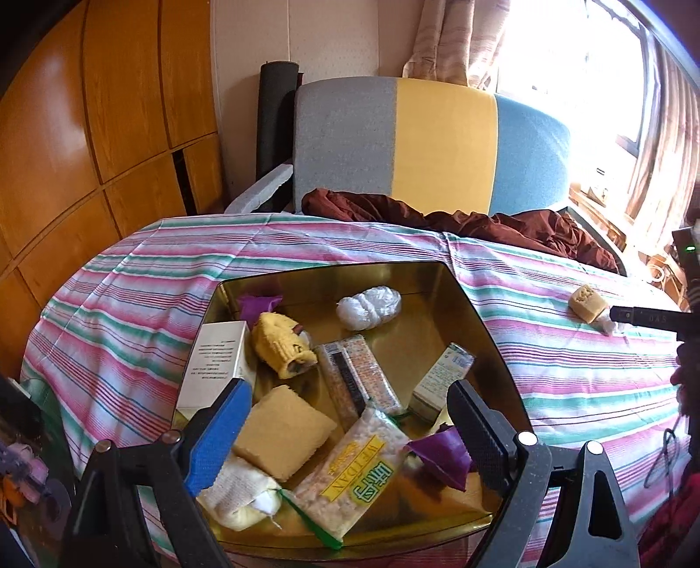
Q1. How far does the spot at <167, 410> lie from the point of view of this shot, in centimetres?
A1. Roughly 22.6 cm.

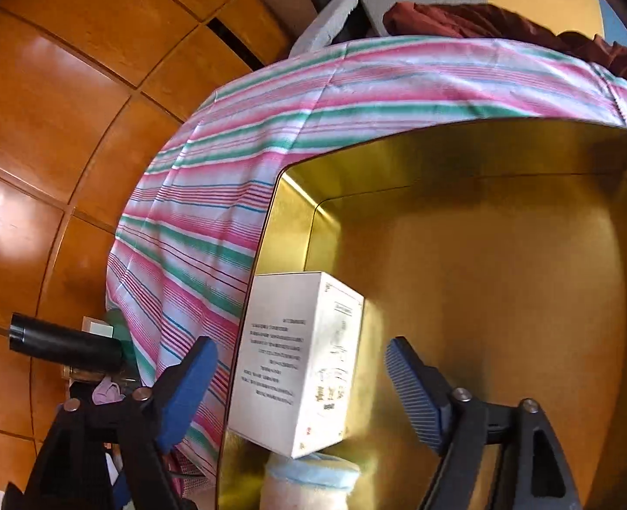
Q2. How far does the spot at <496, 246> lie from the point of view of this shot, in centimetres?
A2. Roughly 13.9 cm.

